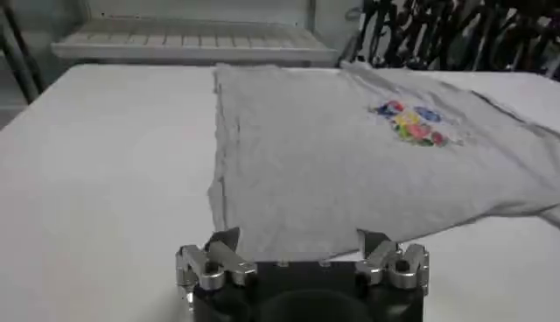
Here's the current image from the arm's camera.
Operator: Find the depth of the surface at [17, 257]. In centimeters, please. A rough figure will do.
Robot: It's roughly 23 cm from the lens.
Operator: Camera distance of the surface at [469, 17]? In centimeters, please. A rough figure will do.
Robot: About 134 cm.
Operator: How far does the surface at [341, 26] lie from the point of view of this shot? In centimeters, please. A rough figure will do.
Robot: Close to 137 cm.
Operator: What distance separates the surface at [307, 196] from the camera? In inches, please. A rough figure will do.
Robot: The camera is 13 in from the surface at [307, 196].
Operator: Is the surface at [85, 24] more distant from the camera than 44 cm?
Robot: Yes
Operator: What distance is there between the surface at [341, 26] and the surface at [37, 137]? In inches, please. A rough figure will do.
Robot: Roughly 52 in.
